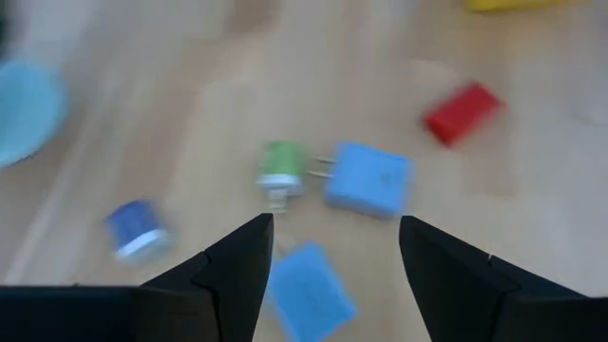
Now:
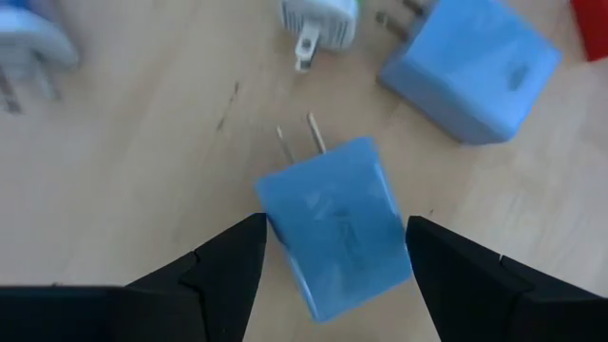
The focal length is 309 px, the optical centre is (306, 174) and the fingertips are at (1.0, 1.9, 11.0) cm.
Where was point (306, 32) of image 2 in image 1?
[274, 193]
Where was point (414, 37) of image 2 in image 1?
[333, 176]
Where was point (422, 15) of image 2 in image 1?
[333, 163]
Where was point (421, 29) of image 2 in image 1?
[336, 171]
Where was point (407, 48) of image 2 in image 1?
[331, 184]
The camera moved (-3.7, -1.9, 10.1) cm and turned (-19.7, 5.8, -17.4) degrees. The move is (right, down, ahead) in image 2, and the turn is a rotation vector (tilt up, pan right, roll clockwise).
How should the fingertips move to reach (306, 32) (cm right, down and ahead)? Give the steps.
Same point in image 1: (274, 193)
Lens distortion: small
Without the rotation = (274, 193) rotated by (19.7, -5.8, 17.4) degrees = (252, 69)
Parallax in x = 252 − 306 = -54 px
Pixels from centre = 252 − 306 = -54 px
Depth = (focal length × move right − pixels from centre × move ahead) / parallax = (309 × (-3.7) − (-54) × 10.1) / (-54) = (-1143.3 − (-545.4)) / (-54) = -597.9 / (-54) = 11.1 cm
Right of the camera = (x − centre x) × depth / focal length = (306 − 306) × 11.1 / 309 = 0.0 cm
Down from the camera = (y − centre y) × depth / focal length = (32 − 174) × 11.1 / 309 = -5.1 cm
Offset = (right, down, depth) − fingertips = (0.0, -5.1, 11.1) − (1.0, 1.9, 11.0) = (-1.0, -7.0, 0.1) cm
Between the fingers? no
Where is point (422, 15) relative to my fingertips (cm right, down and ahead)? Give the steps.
Same point in image 1: (333, 163)
Lens distortion: small
Without the rotation = (333, 163) rotated by (19.7, -5.8, 17.4) degrees = (322, 57)
Parallax in x = 322 − 422 = -100 px
Pixels from centre = 322 − 306 = 16 px
Depth = (focal length × move right − pixels from centre × move ahead) / parallax = (309 × (-3.7) − 16 × 10.1) / (-100) = (-1143.3 − 161.6) / (-100) = -1304.9 / (-100) = 13.0 cm
Right of the camera = (x − centre x) × depth / focal length = (422 − 306) × 13.0 / 309 = 4.9 cm
Down from the camera = (y − centre y) × depth / focal length = (15 − 174) × 13.0 / 309 = -6.7 cm
Offset = (right, down, depth) − fingertips = (4.9, -6.7, 13.0) − (1.0, 1.9, 11.0) = (3.9, -8.6, 2.0) cm
Between the fingers? no
